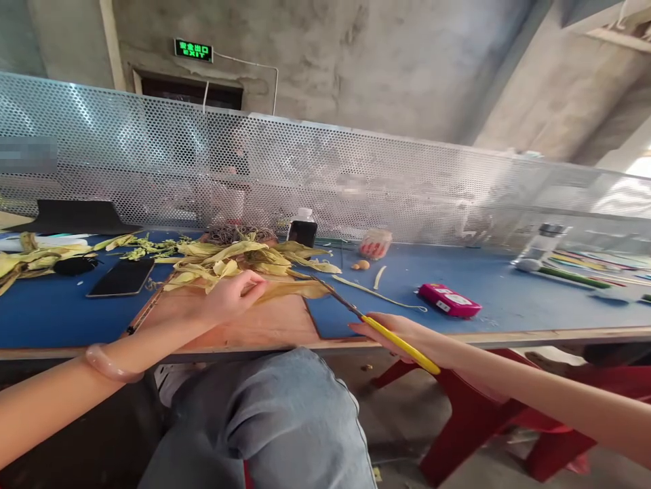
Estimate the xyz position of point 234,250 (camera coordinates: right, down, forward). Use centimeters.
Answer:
(-21.9, 1.9, 48.8)

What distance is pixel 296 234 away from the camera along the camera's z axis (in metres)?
1.262

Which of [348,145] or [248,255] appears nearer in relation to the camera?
[248,255]

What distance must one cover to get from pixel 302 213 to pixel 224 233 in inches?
10.81

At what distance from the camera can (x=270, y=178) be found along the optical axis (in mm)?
726

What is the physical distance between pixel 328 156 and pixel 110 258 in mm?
730

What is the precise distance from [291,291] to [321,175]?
0.620m

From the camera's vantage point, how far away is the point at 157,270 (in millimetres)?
403

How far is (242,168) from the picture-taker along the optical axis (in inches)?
26.88

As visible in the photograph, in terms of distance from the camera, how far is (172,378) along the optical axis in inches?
16.00

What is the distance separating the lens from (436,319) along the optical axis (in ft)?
1.483

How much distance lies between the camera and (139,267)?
386 mm

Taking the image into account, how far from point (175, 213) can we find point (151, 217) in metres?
0.082

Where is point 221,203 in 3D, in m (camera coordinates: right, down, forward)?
(-0.370, -0.195, 0.712)

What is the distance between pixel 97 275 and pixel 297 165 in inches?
26.76

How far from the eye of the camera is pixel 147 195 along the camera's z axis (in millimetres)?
618

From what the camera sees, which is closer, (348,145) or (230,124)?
(230,124)

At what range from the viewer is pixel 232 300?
0.886 feet

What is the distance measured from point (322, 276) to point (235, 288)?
0.298 m

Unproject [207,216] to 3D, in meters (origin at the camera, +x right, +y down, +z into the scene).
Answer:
(-0.428, -0.136, 0.720)
